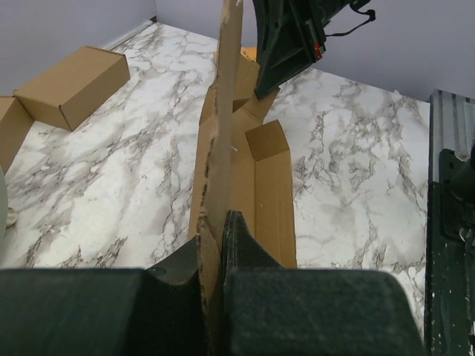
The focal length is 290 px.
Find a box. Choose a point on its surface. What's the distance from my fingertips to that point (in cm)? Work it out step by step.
Where the fingertips would meet: pixel (226, 218), depth: about 14.9 cm
Box: pixel (60, 98), depth: about 46.6 cm
Forward = object depth - fingertip depth = 46.6 - 14.9 = 31.7 cm
Right of the fingertips: about -28.4 cm
Down from the fingertips: about -15.4 cm
Straight-line distance = sqrt(forward^2 + right^2 + down^2) = sqrt(31.7^2 + (-28.4)^2 + (-15.4)^2) = 45.3 cm
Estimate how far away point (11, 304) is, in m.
0.031
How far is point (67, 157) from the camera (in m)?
0.455
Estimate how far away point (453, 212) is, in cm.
43.9
